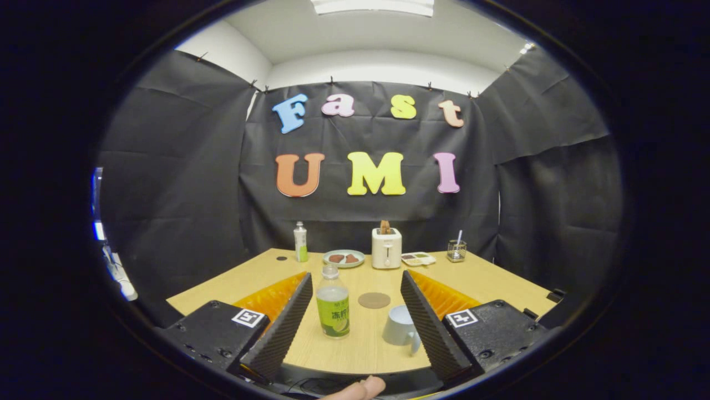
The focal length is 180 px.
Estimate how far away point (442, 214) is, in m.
1.012
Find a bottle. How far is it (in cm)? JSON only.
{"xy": [331, 292], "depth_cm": 26.2}
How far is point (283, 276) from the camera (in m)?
0.568
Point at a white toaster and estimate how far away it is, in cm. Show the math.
Pixel: (385, 242)
Opposite edges: (371, 248), (401, 248)
Size in pixels = 401 - 371 = 30 px
Actual size: about 12.1 cm
Depth = focal length * actual size / size in pixels = 180 * 12.1 / 30 = 72.6 cm
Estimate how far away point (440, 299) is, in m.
0.093
